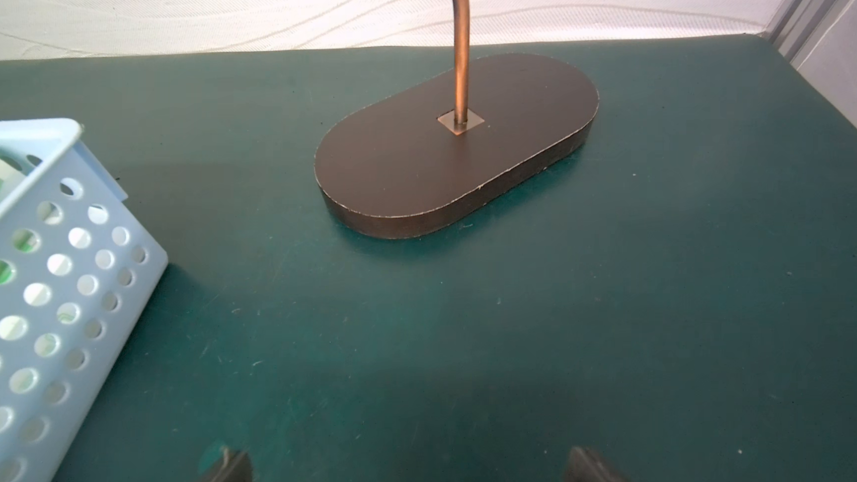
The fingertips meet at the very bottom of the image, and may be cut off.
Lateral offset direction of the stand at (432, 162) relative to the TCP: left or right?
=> Right
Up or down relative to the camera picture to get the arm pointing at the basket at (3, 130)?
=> Up
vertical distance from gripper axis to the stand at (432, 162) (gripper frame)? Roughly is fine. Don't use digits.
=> Fifty-four millimetres up
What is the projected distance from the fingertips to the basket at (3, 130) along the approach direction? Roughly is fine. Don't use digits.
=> One hundred fifteen millimetres
